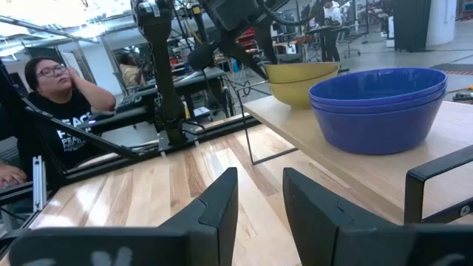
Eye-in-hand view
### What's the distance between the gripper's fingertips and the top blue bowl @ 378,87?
Approx. 9.5in.

